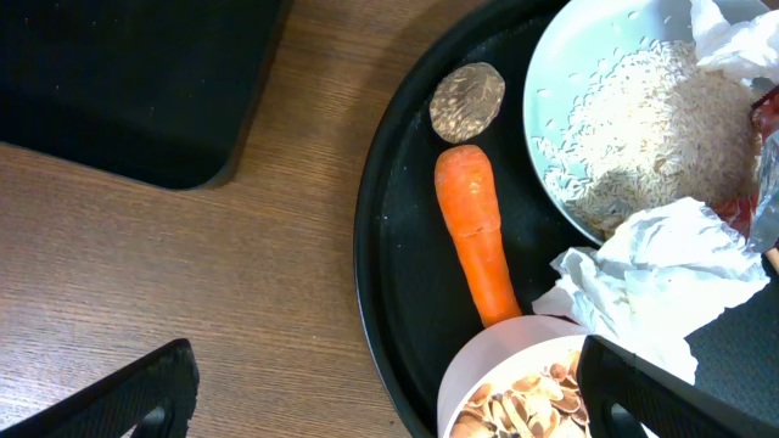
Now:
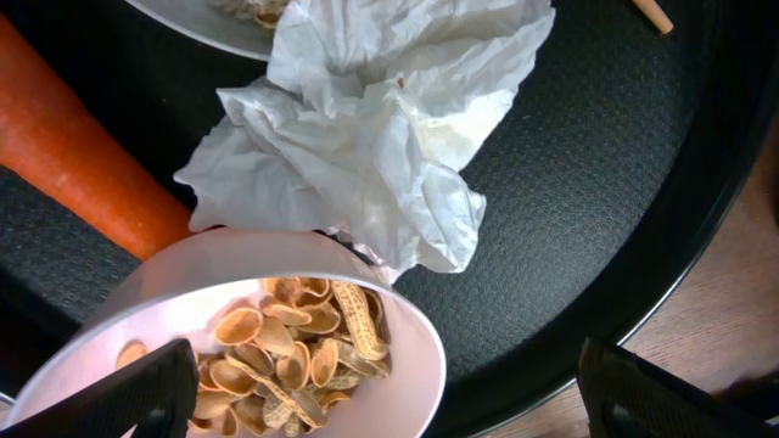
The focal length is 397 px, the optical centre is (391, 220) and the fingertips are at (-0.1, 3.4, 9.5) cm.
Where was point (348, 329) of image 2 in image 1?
[584, 415]
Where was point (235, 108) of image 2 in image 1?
[576, 259]
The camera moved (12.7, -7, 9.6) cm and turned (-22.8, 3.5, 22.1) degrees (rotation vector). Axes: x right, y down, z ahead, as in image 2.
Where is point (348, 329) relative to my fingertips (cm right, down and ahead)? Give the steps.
Same point in image 1: (584, 415)
Lens distortion: small
With the camera's turn undone = (584, 415) rotated by (22.8, -3.5, -22.1) degrees = (568, 172)
Shift in x = 568 - 348 = 220 px
Pixels from centre = 568 - 391 = 177 px
Depth = (focal length × move right - pixels from centre × move ahead) / shift = (397 × 12.7 - 177 × 9.6) / 220 = (5041.9 - 1699.2) / 220 = 3342.7 / 220 = 15.2 cm
Right of the camera = (x - centre x) × depth / focal length = (348 - 391) × 15.2 / 397 = -1.6 cm
Down from the camera = (y - centre y) × depth / focal length = (329 - 220) × 15.2 / 397 = 4.2 cm
Offset = (right, down, depth) - fingertips = (-1.6, 4.2, 15.2) - (-0.1, 3.4, 9.5) = (-1.5, 0.8, 5.7) cm
If I closed now, would that point be between the fingertips? no
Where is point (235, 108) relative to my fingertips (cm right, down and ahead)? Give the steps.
Same point in image 1: (576, 259)
Lens distortion: small
With the camera's turn undone = (576, 259) rotated by (22.8, -3.5, -22.1) degrees = (530, 29)
Shift in x = 530 - 235 = 295 px
Pixels from centre = 530 - 391 = 139 px
Depth = (focal length × move right - pixels from centre × move ahead) / shift = (397 × 12.7 - 139 × 9.6) / 295 = (5041.9 - 1334.4) / 295 = 3707.5 / 295 = 12.6 cm
Right of the camera = (x - centre x) × depth / focal length = (235 - 391) × 12.6 / 397 = -5.0 cm
Down from the camera = (y - centre y) × depth / focal length = (108 - 220) × 12.6 / 397 = -3.6 cm
Offset = (right, down, depth) - fingertips = (-5.0, -3.6, 12.6) - (-0.1, 3.4, 9.5) = (-4.9, -7.0, 3.1) cm
If I closed now, would that point be between the fingertips? no
